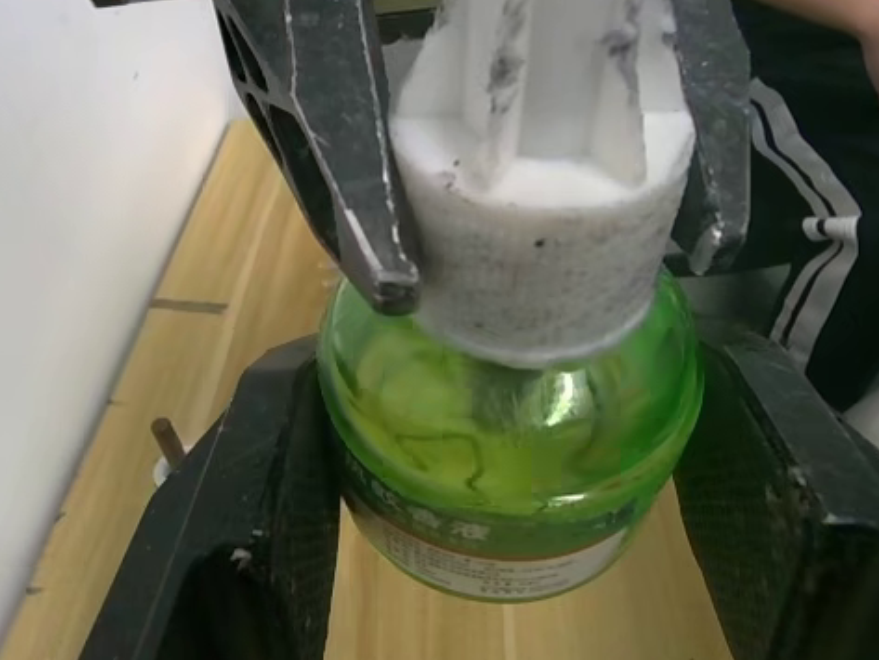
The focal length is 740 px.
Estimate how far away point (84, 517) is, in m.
0.34
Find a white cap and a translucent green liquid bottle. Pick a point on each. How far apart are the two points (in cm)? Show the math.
White cap: pixel (543, 131), depth ≈ 5.6 cm
Translucent green liquid bottle: pixel (498, 480), depth ≈ 6.8 cm
Gap in the image plane ≈ 3.0 cm
Depth gap = 6.8 − 5.6 = 1.2 cm
Straight-line distance = √(gap in the image plane² + depth gap²) = √(3.0² + 1.2²) = 3.2 cm
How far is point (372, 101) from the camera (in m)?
0.06
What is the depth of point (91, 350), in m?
0.40
